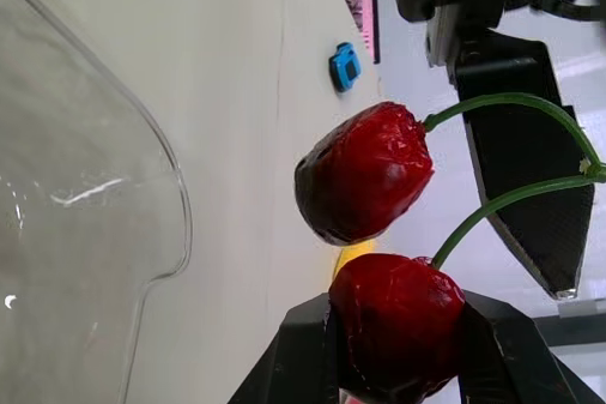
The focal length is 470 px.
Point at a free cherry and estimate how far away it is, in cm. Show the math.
Location: (363, 175)
Opposite edges: (308, 225), (421, 124)
Apparent size = √((421 − 308)² + (225 − 124)²) = 152 px
Actual size ≈ 3.0 cm
Distance = focal length × actual size / apparent size = 470 × 3.0 / 152 = 9.3 cm
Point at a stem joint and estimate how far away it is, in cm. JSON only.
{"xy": [603, 172], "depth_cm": 11.8}
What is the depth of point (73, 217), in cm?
20.9
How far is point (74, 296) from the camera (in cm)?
20.1
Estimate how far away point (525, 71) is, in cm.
14.0
